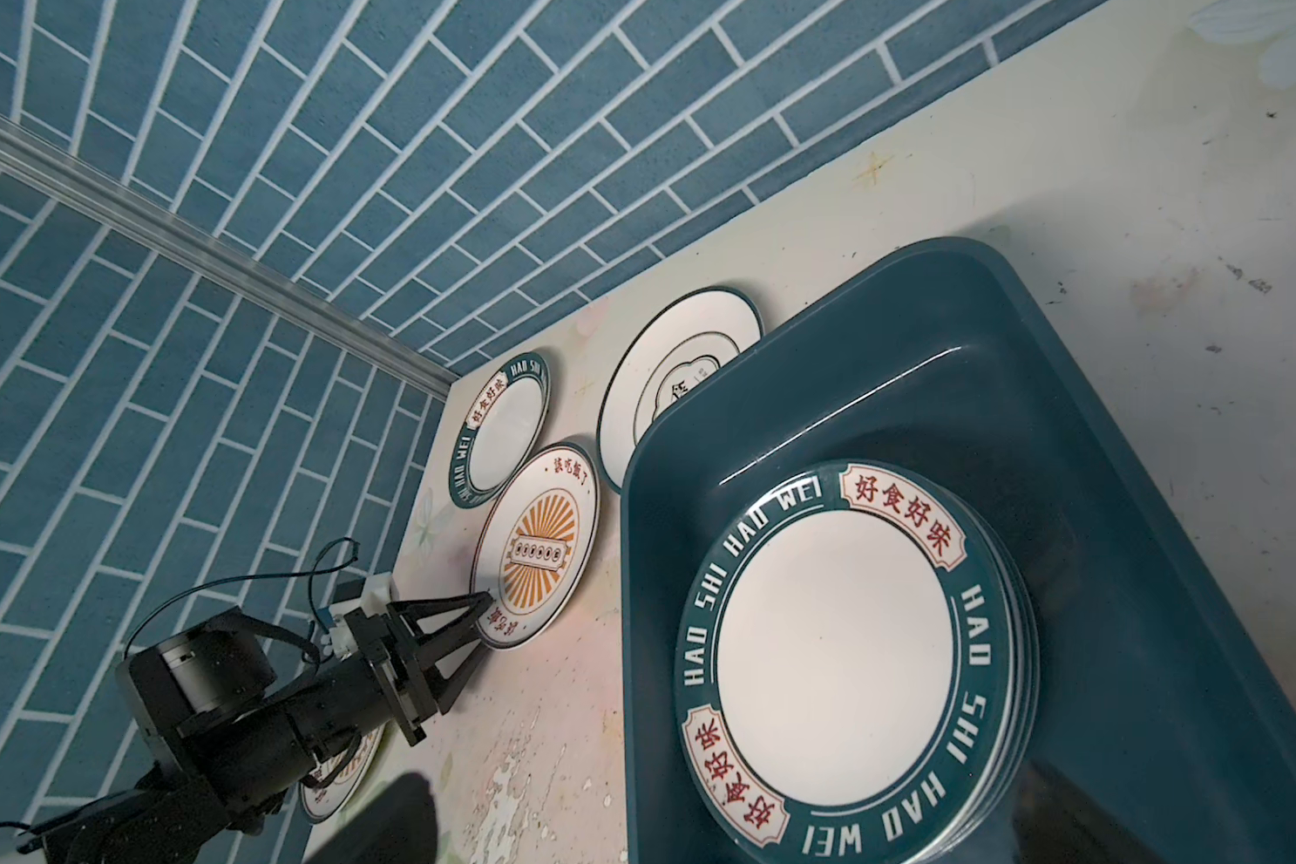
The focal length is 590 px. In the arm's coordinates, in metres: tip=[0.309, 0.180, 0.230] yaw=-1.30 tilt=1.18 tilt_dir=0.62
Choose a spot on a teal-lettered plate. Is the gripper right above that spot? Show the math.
Teal-lettered plate: at (853, 638)
Going straight down, the gripper lands at: (1051, 842)
Gap right in the image ≈ -0.051 m
Gap up in the image ≈ 0.075 m
Image right, in the arm's axes = (cos(yaw), sin(yaw)) = (cos(-1.30), sin(-1.30)) = (0.267, -0.964)
Image up, in the arm's axes = (-sin(yaw), cos(yaw)) = (0.964, 0.267)
Move = gap right × image right + gap up × image up = -0.051 × (0.267, -0.964) + 0.075 × (0.964, 0.267) = (0.059, 0.069) m
Target = tip + move = (0.309, 0.180) + (0.059, 0.069) = (0.368, 0.249) m
Length of the move = √(0.059² + 0.069²) = 0.091 m
Lined up (within 0.02 m)? 0.091 ≥ 0.02, so no
